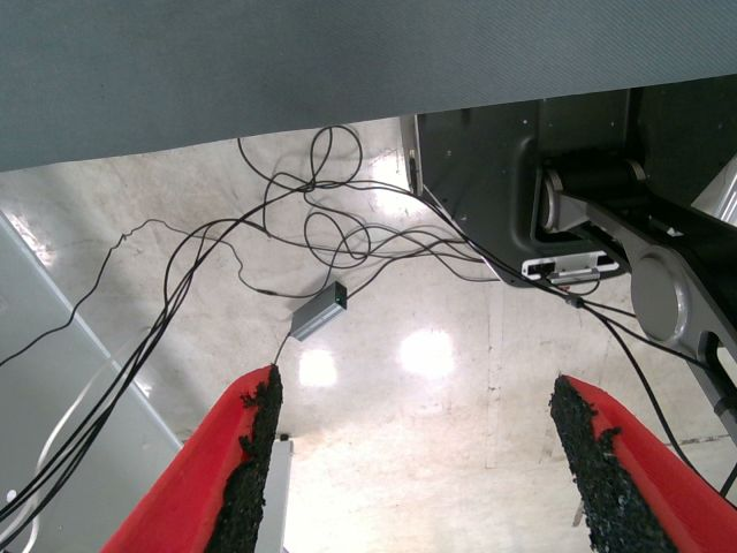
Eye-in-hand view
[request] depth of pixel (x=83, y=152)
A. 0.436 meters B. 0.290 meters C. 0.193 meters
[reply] C. 0.193 meters
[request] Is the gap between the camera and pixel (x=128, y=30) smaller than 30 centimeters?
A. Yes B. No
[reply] A. Yes
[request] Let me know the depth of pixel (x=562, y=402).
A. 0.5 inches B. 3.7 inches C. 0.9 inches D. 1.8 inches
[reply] B. 3.7 inches
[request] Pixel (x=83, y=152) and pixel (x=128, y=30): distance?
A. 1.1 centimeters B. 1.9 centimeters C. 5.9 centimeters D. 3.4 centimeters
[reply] C. 5.9 centimeters
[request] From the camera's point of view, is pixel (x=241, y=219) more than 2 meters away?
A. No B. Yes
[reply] A. No
